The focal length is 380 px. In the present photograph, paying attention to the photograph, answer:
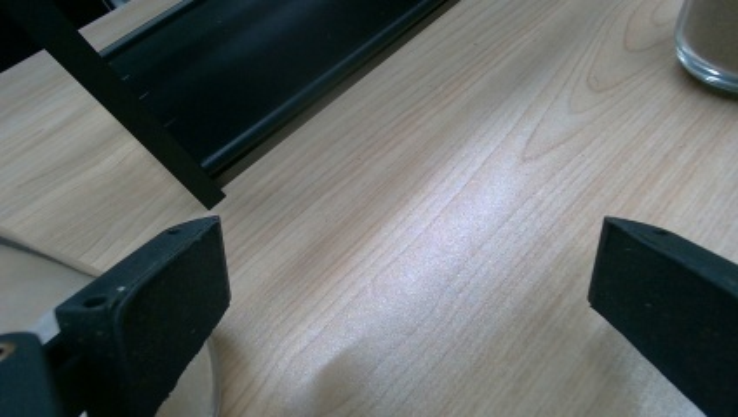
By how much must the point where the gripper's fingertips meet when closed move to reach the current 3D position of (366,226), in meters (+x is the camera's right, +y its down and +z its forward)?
(-0.011, -0.001, 0.028)

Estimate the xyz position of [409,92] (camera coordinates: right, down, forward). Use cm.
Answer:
(2.0, -5.6, 18.2)

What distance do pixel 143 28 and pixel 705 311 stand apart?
1.146 ft

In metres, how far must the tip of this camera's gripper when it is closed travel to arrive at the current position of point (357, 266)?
0.03

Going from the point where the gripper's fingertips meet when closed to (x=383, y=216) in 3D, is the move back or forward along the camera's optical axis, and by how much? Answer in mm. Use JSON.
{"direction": "forward", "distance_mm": 28}

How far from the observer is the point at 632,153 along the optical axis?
0.426 ft

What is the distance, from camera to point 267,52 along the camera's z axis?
219 mm

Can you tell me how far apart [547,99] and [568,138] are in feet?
0.08

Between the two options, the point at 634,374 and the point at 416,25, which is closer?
the point at 634,374

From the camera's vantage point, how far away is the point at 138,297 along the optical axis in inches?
2.40

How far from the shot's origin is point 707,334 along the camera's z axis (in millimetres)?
62

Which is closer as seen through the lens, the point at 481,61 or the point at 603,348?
the point at 603,348

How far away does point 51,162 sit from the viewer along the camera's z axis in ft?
0.76

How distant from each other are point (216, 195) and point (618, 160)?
159mm

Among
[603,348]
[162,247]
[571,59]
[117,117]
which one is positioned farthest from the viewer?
[571,59]

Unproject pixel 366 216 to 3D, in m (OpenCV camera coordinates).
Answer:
(-0.001, 0.003, 0.144)

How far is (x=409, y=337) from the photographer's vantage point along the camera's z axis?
0.369ft

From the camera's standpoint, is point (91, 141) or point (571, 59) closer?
point (571, 59)

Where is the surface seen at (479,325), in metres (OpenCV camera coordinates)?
(0.032, 0.034, 0.109)

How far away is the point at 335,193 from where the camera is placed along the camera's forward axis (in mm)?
155

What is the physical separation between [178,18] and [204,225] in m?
0.27

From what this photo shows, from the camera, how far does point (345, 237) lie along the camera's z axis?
0.461 feet

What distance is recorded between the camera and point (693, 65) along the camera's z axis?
0.446 ft

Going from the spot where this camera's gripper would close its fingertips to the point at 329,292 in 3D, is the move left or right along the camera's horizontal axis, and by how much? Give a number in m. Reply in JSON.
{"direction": "left", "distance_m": 0.023}

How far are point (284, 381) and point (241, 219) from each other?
7.2cm

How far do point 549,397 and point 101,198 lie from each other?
0.712 feet

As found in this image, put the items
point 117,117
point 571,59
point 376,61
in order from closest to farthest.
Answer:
1. point 117,117
2. point 571,59
3. point 376,61
